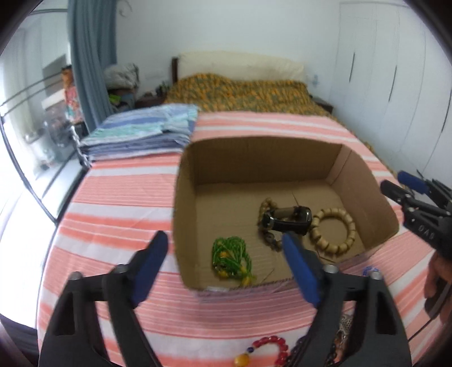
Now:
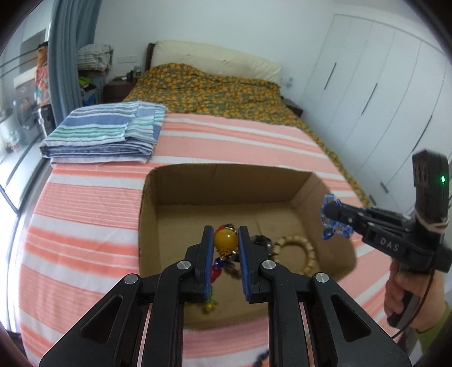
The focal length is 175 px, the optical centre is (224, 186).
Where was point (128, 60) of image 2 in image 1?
[155, 75]
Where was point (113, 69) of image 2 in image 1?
[142, 86]
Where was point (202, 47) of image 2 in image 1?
[224, 55]
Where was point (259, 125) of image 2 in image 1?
[289, 116]
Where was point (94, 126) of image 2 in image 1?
[131, 126]
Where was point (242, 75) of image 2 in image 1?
[268, 77]
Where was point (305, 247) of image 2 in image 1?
[345, 220]
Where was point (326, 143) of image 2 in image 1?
[360, 135]
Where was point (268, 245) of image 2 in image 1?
[307, 213]
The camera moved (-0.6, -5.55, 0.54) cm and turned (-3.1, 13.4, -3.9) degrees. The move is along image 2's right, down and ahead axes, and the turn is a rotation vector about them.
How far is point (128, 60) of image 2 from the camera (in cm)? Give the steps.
Same point in image 1: (155, 75)
Lens distortion: too large to triangulate
Depth by eye ≈ 152.2 cm
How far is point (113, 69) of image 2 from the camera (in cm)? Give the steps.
Same point in image 1: (142, 86)
Lens distortion: too large to triangulate
Depth by eye ≈ 153.4 cm
